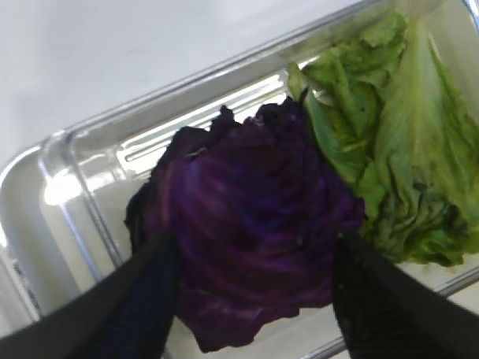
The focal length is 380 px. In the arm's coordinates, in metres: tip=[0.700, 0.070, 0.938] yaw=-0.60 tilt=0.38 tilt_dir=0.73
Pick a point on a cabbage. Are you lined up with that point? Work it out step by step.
Cabbage: pixel (252, 205)
Where the gripper would land: (244, 234)
Gap right in the image ≈ 0.003 m
Gap up in the image ≈ 0.013 m
Image right, in the arm's axes = (cos(yaw), sin(yaw)) = (cos(-0.60), sin(-0.60)) = (0.825, -0.565)
Image up, in the arm's axes = (-sin(yaw), cos(yaw)) = (0.565, 0.825)
Move = gap right × image right + gap up × image up = 0.003 × (0.825, -0.565) + 0.013 × (0.565, 0.825) = (0.010, 0.009) m
Goal = tip + move = (0.700, 0.070) + (0.010, 0.009) = (0.710, 0.079) m
Distance to move = √(0.010² + 0.009²) = 0.013 m
Lined up (within 0.02 m)? 0.013 < 0.02, so yes
